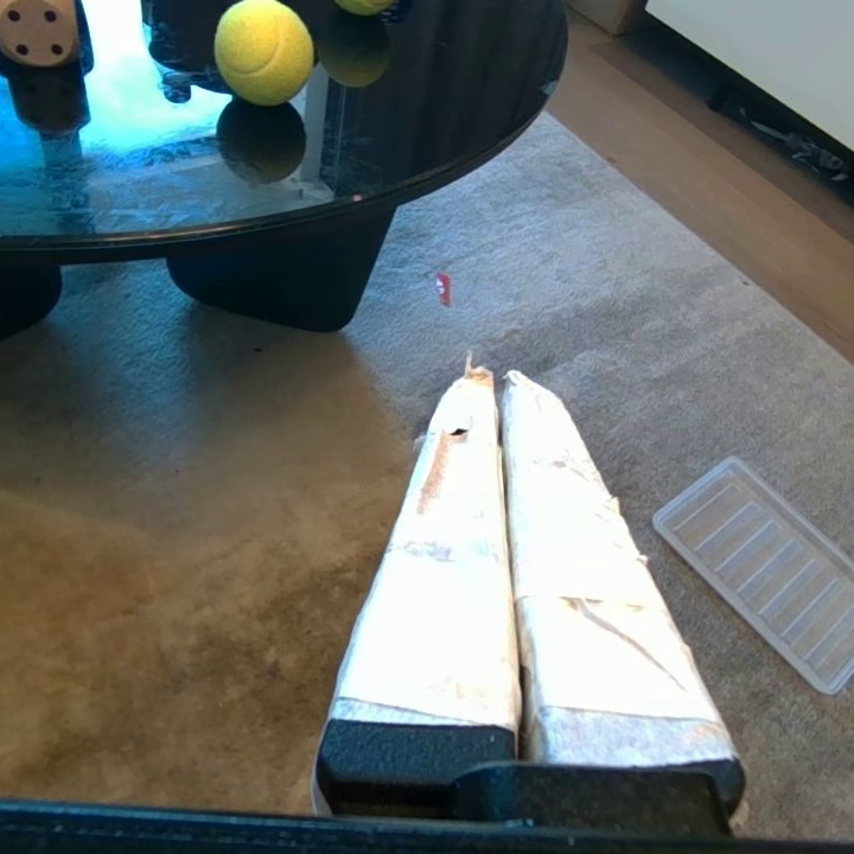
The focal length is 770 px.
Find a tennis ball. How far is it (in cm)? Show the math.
Pixel: (261, 45)
Opposite edges: (214, 53), (313, 53)
Size in the image = 313 - 214 = 99 px
Actual size ≈ 6.5 cm
Distance from the camera = focal length × actual size / size in the image = 770 × 6.5 / 99 = 50.6 cm
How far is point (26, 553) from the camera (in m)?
0.755
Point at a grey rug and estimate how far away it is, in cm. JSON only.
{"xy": [24, 559], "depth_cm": 75.1}
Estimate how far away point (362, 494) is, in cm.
87.4
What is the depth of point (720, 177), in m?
1.495
